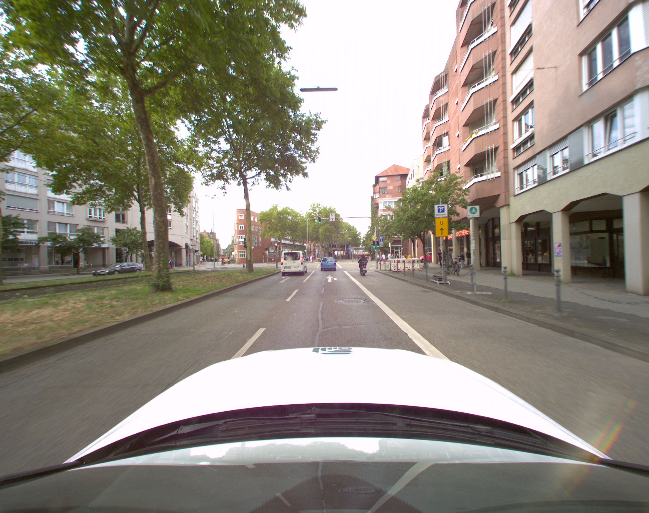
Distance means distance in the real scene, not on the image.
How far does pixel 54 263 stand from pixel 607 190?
52.2 metres

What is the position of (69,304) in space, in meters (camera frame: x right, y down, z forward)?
(-7.42, 1.39, 6.94)

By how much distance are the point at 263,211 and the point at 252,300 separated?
65.7m

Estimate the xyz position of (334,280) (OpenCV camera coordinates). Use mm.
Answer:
(335, 1552, 15249)

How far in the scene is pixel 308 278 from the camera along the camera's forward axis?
16.9 m

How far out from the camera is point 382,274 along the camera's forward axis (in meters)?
19.7

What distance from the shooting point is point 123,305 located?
6861 millimetres

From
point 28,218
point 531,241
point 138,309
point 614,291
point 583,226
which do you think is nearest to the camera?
point 138,309

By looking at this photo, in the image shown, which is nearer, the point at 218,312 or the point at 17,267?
the point at 218,312

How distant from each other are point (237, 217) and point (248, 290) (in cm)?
7429

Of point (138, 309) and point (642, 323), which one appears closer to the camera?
point (642, 323)

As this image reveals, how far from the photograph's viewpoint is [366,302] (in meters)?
8.05

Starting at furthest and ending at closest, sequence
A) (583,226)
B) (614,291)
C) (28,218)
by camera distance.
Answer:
(28,218) → (583,226) → (614,291)

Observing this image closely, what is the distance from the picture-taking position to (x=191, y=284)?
39.4 ft

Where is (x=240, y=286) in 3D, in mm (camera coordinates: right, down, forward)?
(-4531, 1590, 12428)

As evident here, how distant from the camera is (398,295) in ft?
30.1

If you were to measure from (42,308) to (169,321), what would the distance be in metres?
3.85

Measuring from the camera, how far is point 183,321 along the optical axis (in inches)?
234

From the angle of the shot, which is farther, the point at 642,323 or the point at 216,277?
the point at 216,277

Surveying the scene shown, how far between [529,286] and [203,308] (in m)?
12.0

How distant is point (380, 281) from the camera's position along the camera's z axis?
46.7 feet

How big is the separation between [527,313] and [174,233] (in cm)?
5679

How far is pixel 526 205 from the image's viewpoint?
12.9 m
